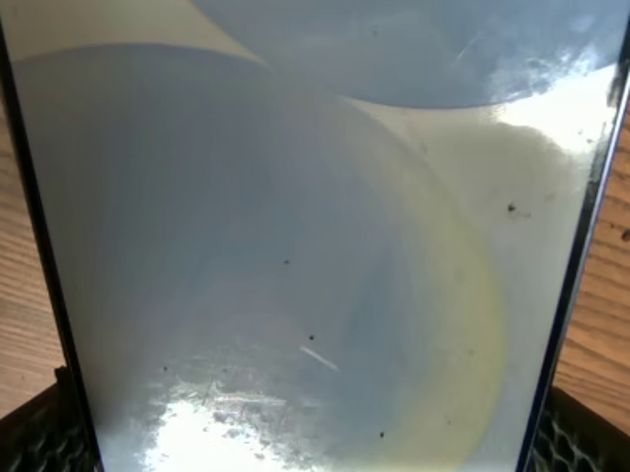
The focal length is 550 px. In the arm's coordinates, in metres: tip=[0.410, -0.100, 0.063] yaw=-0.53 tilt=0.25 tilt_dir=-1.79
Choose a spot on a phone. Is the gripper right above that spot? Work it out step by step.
Phone: pixel (319, 91)
Where the gripper would land: (312, 411)
Offset right in the image ≈ 0.001 m
Offset up in the image ≈ 0.057 m
Image right, in the arm's axes = (cos(yaw), sin(yaw)) = (cos(-0.53), sin(-0.53)) = (0.863, -0.506)
Image up, in the arm's axes = (-sin(yaw), cos(yaw)) = (0.506, 0.863)
Move = offset right × image right + offset up × image up = 0.001 × (0.863, -0.506) + 0.057 × (0.506, 0.863) = (0.030, 0.049) m
Goal = tip + move = (0.410, -0.100) + (0.030, 0.049) = (0.440, -0.051) m
Length of the move = √(0.030² + 0.049²) = 0.057 m
Lined up (within 0.02 m)? 0.057 ≥ 0.02, so no
